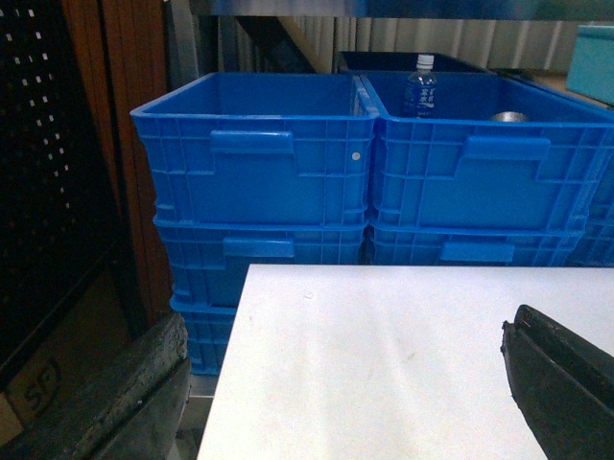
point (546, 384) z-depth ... 8.3 centimetres
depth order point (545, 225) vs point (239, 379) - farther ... point (545, 225)
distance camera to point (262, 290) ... 51.7 centimetres
